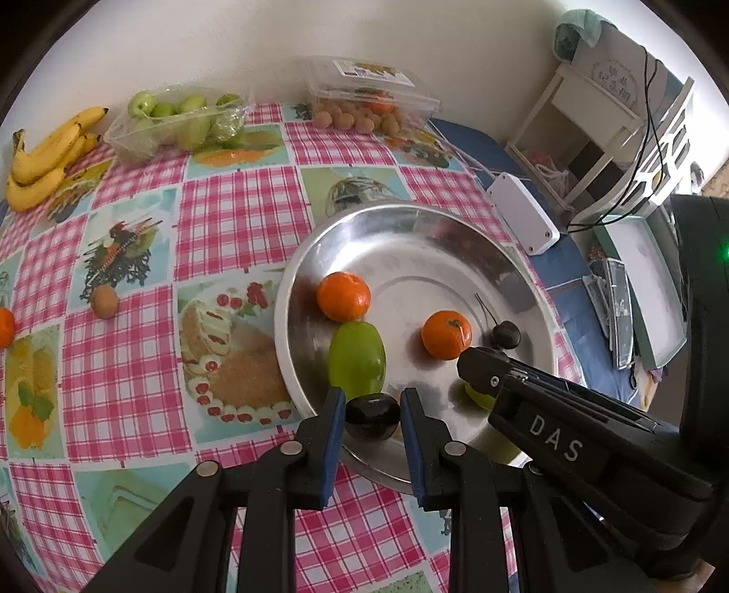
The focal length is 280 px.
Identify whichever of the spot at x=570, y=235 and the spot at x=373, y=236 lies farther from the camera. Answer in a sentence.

The spot at x=570, y=235 is further away.

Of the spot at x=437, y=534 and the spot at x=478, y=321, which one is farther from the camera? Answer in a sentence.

It's the spot at x=478, y=321.

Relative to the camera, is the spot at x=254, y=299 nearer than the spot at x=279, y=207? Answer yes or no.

yes

